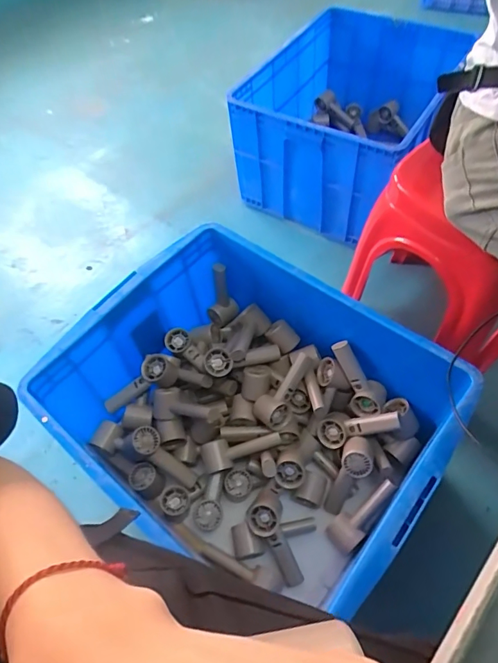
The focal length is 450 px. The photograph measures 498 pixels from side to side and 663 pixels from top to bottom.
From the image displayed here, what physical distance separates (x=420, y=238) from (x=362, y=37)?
813 mm

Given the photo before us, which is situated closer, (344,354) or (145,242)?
(344,354)

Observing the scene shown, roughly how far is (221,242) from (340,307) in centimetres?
27.4

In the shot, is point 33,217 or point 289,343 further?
point 33,217

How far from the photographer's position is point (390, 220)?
82.3cm

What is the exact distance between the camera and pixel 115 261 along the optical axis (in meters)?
1.275

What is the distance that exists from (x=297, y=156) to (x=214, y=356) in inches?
22.44

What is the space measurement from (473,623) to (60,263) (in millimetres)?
1279

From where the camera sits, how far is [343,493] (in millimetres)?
854

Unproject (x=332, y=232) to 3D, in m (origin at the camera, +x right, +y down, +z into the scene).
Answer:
(0.230, -0.272, 1.227)

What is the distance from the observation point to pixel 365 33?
1.253 meters

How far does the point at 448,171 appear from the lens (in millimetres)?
651

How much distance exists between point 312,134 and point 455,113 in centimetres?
44.4

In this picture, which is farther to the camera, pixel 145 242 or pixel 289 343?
pixel 145 242

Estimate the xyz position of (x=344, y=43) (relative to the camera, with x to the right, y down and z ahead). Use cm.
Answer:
(27.8, -83.5, 129.7)

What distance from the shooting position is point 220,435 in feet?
2.930

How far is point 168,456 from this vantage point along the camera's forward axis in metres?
0.864

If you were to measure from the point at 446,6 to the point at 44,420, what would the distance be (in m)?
1.969

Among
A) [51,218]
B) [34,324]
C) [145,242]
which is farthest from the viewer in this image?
[51,218]

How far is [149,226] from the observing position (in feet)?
4.333

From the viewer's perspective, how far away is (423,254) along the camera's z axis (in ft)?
2.617

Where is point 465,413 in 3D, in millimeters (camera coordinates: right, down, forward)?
(307, 117, 633)

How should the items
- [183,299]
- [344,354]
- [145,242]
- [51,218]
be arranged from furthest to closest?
[51,218]
[145,242]
[183,299]
[344,354]
